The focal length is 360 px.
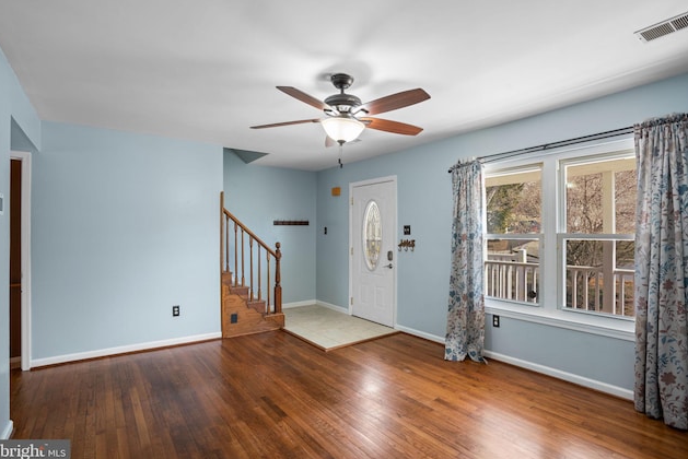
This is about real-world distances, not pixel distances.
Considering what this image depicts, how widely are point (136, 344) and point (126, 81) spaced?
113 inches

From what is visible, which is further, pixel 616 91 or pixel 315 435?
pixel 616 91

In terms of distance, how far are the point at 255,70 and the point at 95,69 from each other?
1099 mm

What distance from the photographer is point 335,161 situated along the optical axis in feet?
18.8

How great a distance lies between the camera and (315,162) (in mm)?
5787

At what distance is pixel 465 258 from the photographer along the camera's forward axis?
12.7 feet

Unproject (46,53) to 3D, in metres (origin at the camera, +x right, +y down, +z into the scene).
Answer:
(-1.87, -1.11, 2.29)

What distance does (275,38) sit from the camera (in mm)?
2107

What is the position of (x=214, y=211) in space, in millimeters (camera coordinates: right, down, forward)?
(-1640, -229, 4601)

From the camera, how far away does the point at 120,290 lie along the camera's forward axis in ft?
13.2

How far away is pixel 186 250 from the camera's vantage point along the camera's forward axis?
441cm

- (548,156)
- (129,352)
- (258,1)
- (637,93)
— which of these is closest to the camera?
(258,1)

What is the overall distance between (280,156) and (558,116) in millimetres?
3577

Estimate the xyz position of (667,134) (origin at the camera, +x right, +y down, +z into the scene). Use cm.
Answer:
(234, -68, 261)

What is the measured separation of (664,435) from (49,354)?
5.29 metres

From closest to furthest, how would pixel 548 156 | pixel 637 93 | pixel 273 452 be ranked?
1. pixel 273 452
2. pixel 637 93
3. pixel 548 156

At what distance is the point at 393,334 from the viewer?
4.77 meters

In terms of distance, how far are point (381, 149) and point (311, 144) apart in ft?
3.10

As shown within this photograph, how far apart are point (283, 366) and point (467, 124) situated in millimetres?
3122

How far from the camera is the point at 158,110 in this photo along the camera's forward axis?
3351mm

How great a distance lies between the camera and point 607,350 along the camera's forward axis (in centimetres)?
299

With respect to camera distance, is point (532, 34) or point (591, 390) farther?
point (591, 390)

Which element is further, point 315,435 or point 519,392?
point 519,392
